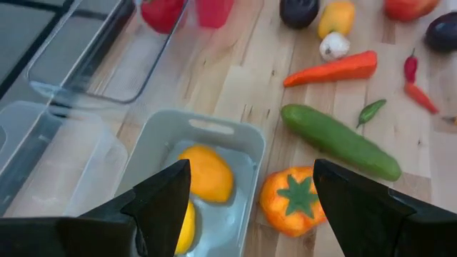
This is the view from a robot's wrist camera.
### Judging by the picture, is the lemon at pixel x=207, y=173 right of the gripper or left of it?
Left.

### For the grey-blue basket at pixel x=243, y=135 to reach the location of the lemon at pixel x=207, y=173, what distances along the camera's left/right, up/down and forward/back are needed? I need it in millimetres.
41 millimetres to the left; 42 millimetres down; 17 millimetres back.

